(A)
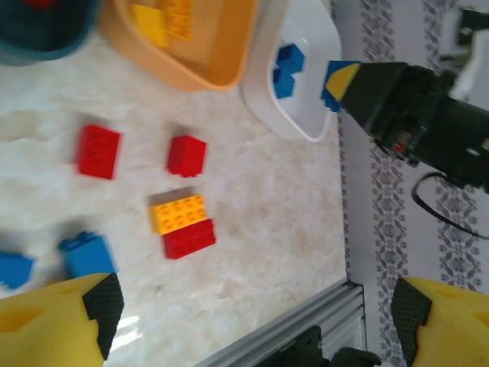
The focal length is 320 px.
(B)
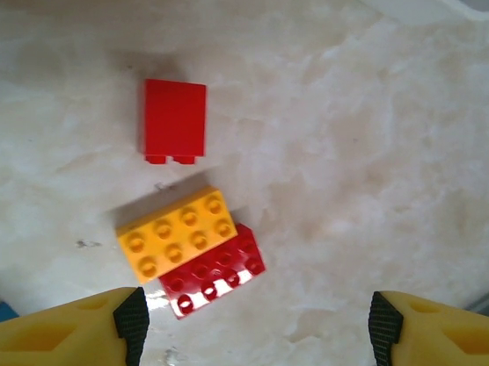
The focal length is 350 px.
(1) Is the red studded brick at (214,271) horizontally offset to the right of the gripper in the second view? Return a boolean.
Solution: false
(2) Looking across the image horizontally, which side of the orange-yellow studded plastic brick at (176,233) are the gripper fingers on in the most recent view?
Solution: right
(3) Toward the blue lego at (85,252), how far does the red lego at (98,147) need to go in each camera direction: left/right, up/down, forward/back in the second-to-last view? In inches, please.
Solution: 0 left, then 4 down, then 1 back
